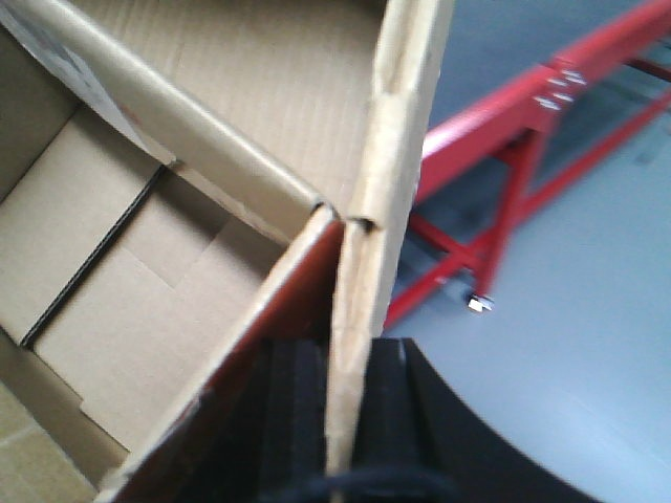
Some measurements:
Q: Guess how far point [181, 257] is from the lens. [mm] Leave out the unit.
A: 303
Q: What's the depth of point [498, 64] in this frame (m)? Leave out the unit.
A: 0.858
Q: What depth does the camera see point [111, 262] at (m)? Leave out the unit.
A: 0.314
